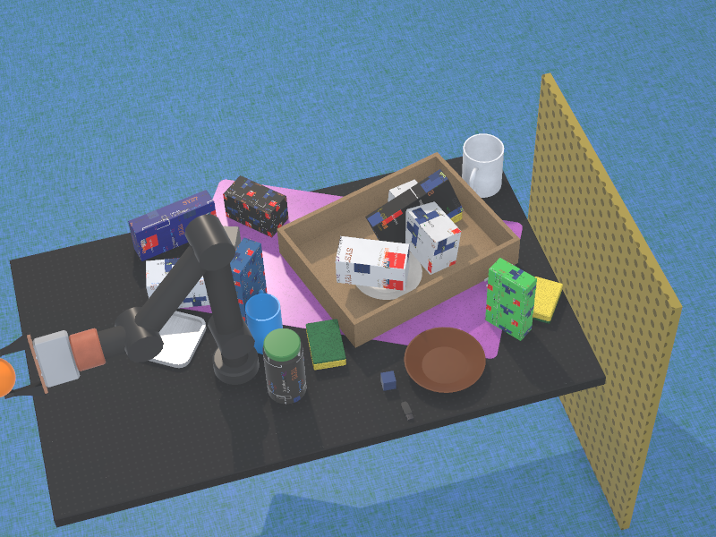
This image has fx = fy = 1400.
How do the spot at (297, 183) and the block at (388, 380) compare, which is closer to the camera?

the block at (388, 380)

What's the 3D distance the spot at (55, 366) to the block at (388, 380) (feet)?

around 2.1 ft

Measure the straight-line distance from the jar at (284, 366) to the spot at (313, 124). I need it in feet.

around 5.3 ft

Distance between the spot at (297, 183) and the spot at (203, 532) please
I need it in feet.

around 3.7 ft

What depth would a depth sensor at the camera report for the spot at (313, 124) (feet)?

around 13.5 ft

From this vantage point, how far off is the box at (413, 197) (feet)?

around 9.3 ft

